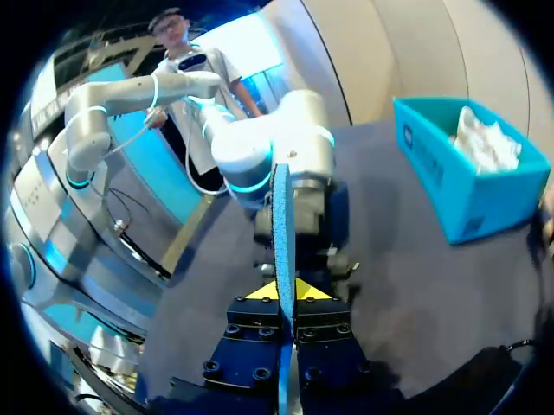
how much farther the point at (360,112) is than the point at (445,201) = 1.170 metres.
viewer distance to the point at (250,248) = 0.384 metres.
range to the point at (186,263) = 0.431 metres.
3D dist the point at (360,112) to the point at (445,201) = 1.522 metres.
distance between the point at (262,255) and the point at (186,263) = 0.246 metres.
